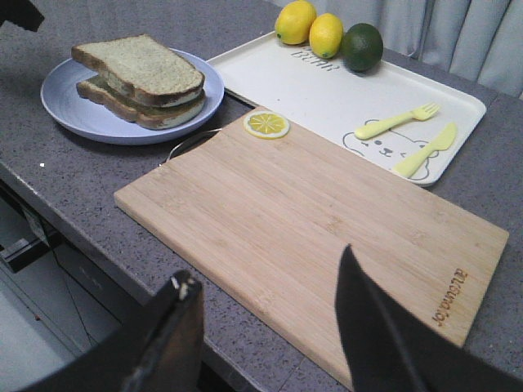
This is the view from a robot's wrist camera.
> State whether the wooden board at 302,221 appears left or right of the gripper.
right
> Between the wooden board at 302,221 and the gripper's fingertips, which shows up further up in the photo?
the wooden board at 302,221
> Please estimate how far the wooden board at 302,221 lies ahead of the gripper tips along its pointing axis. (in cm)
26.2 centimetres
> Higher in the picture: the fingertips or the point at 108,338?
the fingertips
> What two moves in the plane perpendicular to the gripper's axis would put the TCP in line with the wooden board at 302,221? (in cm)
right: 3.8 centimetres, down: 10.1 centimetres
